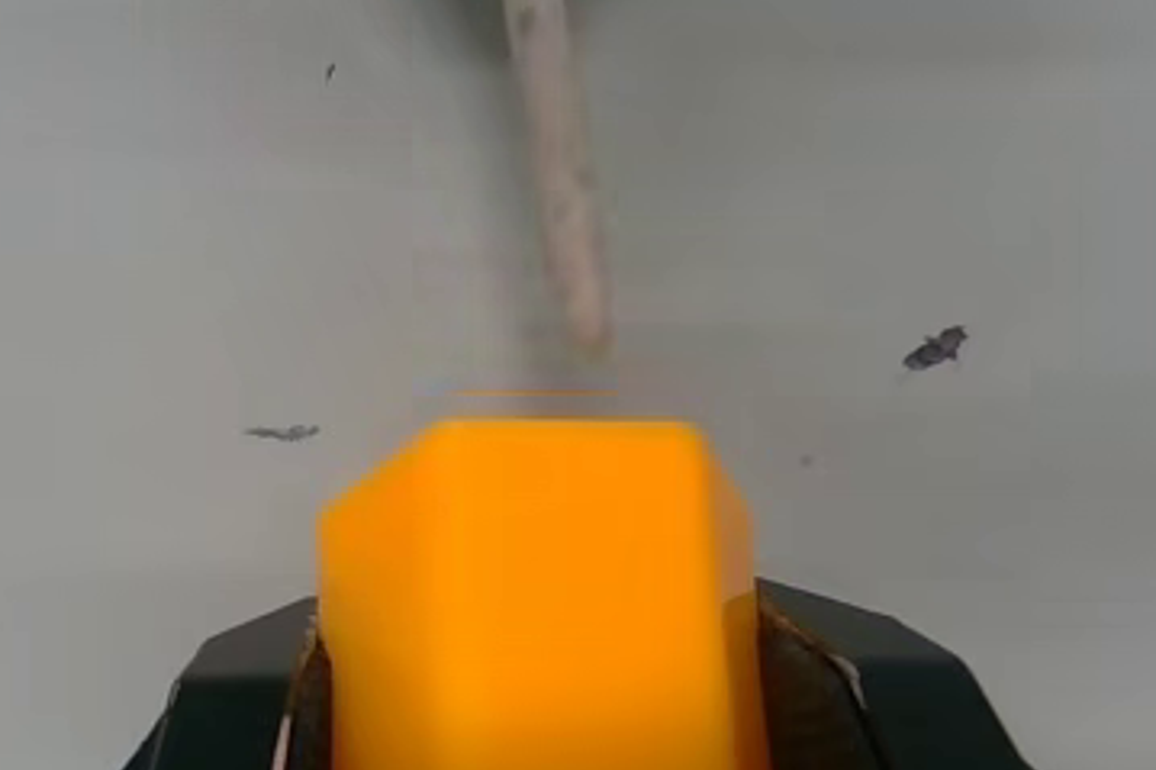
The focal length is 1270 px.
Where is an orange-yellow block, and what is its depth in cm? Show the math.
Location: (549, 671)
Edges: (332, 685), (757, 665)
Apparent size = √((757 - 332)² + (685 - 665)²) = 425 px
Actual size ≈ 2.7 cm
Depth = focal length × actual size / apparent size = 1270 × 2.7 / 425 = 8.1 cm
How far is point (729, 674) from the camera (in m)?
0.078
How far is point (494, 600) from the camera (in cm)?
7.6
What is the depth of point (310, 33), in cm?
12.4
